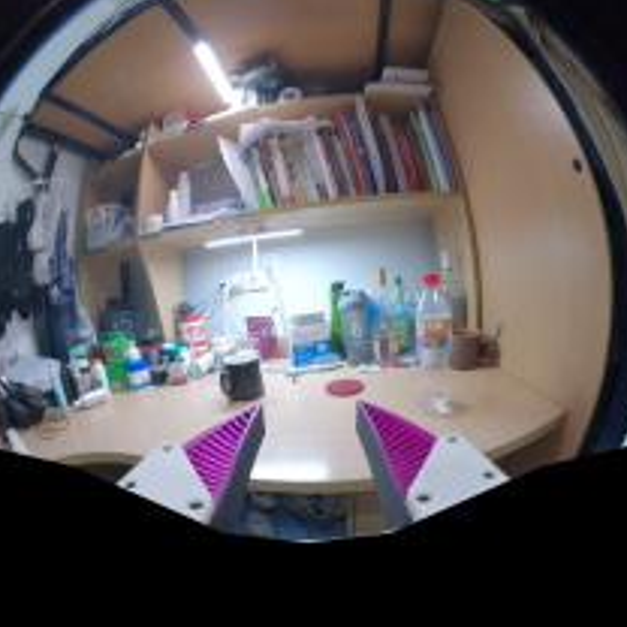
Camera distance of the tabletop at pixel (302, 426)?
457 mm.
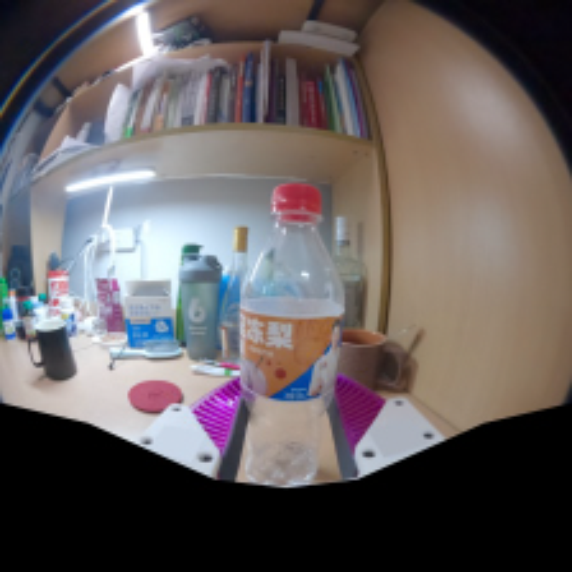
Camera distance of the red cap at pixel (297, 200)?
101 mm.
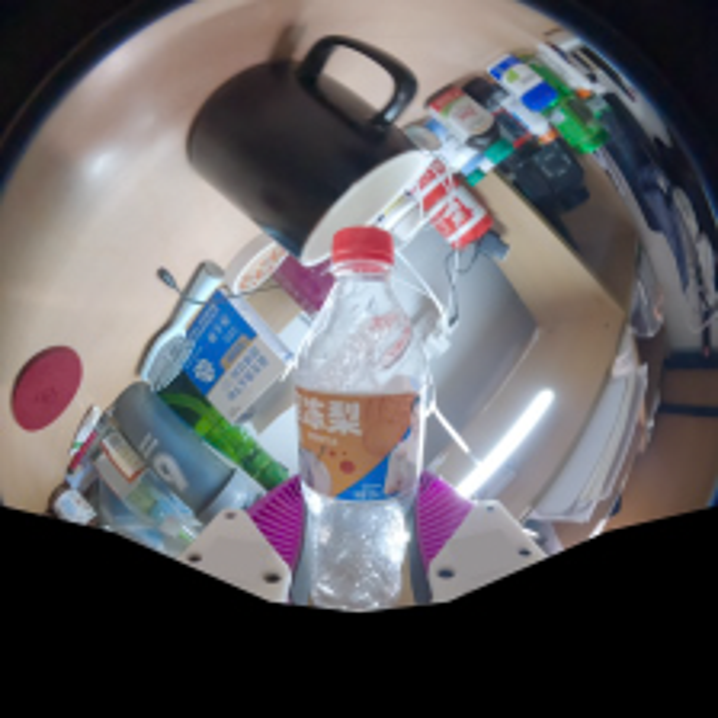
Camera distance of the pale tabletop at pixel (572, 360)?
405 mm.
